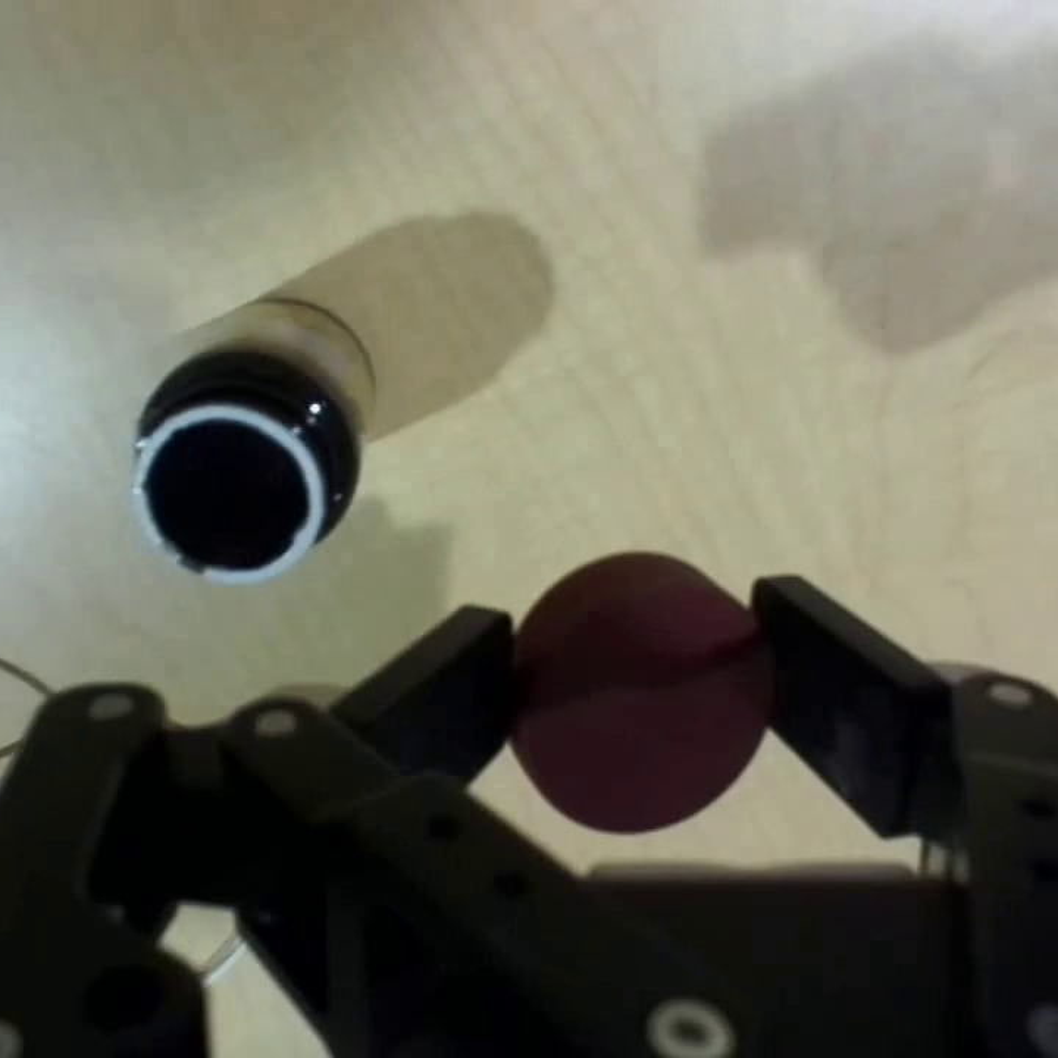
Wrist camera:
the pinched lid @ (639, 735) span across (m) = 0.04
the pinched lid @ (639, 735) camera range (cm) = 16
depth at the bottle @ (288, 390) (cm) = 21
